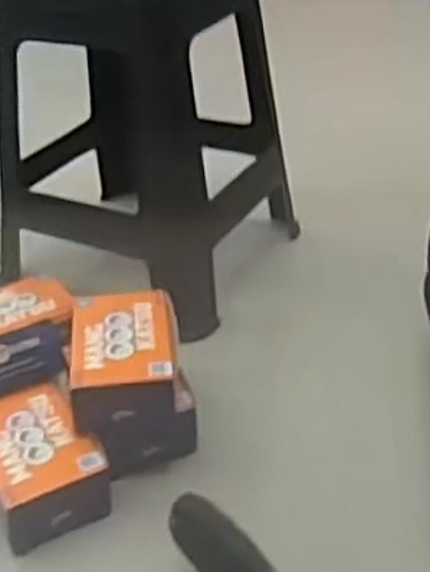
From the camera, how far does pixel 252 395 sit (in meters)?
1.403

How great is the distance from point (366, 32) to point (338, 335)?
2.253 ft

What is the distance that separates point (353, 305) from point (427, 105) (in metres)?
0.380

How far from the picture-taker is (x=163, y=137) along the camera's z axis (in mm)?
1144

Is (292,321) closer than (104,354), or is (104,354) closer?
(104,354)

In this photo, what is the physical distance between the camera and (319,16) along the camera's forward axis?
1858mm

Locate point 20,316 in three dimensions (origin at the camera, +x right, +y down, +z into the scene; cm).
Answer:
(-26.1, 4.1, 119.0)

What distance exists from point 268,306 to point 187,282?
0.885 ft

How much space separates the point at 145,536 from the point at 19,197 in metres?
0.537

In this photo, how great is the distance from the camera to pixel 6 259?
4.398ft

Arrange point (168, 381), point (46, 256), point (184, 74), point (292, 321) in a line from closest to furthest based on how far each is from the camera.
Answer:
point (168, 381), point (184, 74), point (46, 256), point (292, 321)

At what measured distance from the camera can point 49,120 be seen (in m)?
1.427

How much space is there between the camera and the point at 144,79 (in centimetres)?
109.9

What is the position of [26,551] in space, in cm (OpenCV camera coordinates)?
(-19.6, 27.0, 94.8)

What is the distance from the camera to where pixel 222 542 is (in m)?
0.798

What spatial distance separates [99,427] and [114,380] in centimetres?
5.1

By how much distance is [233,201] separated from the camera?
1.304 metres

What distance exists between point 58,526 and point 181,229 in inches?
16.85

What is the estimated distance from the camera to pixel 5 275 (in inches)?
53.47

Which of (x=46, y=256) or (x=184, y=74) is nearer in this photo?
(x=184, y=74)

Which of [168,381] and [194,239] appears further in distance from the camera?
[194,239]

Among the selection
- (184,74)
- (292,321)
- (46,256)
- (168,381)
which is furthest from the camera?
(292,321)

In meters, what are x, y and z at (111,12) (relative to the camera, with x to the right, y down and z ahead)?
(-0.128, -0.340, 1.058)
